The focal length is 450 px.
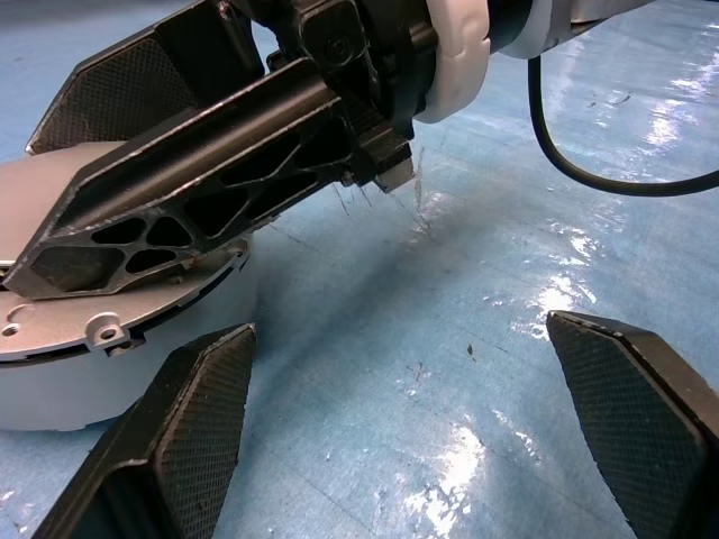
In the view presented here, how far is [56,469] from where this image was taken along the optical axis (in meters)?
0.108

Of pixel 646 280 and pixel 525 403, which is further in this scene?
pixel 646 280

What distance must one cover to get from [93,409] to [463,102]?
0.391ft

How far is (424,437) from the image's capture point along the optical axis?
0.121 meters

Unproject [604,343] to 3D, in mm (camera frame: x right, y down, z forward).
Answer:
(45, 13, 81)

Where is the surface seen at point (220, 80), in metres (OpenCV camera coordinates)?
(-0.038, -0.053, 0.122)

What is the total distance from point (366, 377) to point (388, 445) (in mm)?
21

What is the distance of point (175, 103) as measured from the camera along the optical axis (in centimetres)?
12.3

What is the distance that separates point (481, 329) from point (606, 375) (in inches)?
2.68

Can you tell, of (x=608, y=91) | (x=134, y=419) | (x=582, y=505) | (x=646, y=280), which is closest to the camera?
(x=134, y=419)

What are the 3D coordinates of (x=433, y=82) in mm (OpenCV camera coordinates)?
(18, -47, 108)

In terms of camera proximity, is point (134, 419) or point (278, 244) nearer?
point (134, 419)

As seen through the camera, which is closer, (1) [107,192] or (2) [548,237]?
(1) [107,192]

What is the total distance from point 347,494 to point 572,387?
59mm

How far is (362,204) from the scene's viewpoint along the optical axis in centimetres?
19.1

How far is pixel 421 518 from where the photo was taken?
106 millimetres

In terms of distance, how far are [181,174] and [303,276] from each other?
87 mm

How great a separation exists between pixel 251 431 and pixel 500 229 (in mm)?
126

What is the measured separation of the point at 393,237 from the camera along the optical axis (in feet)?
0.584

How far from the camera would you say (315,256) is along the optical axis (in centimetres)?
16.7

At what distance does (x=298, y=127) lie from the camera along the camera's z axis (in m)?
0.079

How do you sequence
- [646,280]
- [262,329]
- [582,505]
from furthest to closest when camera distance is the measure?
[646,280] → [262,329] → [582,505]

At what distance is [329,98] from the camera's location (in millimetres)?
82
